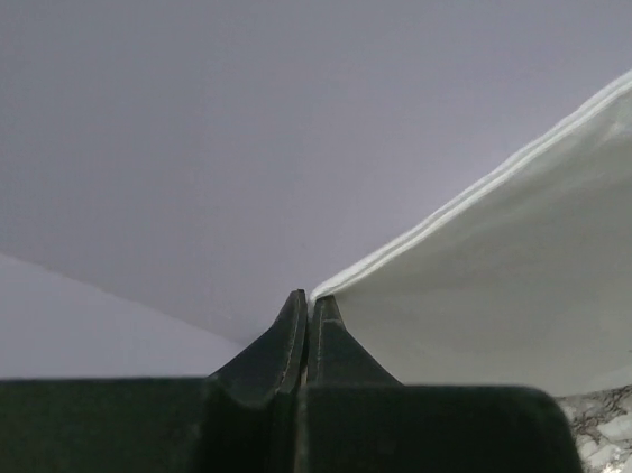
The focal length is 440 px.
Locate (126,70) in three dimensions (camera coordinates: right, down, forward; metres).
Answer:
(-0.162, -0.143, 0.384)

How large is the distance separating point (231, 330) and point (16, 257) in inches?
12.87

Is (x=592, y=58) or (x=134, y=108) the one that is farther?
(x=592, y=58)

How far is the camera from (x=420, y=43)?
454 mm

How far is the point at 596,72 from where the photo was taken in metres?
0.549

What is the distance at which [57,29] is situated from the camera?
0.345 metres

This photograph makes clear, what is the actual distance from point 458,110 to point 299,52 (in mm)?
219

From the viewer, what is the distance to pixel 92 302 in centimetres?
53.8

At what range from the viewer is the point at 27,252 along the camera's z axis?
491 millimetres

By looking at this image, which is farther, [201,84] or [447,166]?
[447,166]

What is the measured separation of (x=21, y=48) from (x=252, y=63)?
0.597ft

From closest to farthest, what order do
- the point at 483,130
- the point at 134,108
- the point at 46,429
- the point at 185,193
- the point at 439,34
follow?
the point at 46,429
the point at 134,108
the point at 439,34
the point at 185,193
the point at 483,130

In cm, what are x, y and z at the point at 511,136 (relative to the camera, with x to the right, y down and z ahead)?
(26.6, -13.7, 58.9)

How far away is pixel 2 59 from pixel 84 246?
0.719 ft

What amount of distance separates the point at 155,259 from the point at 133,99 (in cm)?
22.1

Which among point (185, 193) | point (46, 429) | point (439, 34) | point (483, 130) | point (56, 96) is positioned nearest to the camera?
point (46, 429)

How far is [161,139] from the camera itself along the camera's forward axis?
0.447 m

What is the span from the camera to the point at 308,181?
21.45 inches

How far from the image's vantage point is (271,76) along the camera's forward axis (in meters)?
0.434

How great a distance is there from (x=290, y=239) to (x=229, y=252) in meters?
0.084

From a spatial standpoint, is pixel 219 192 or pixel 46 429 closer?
pixel 46 429

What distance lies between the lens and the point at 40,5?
0.331m

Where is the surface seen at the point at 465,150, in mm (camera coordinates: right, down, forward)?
(200, -115, 584)
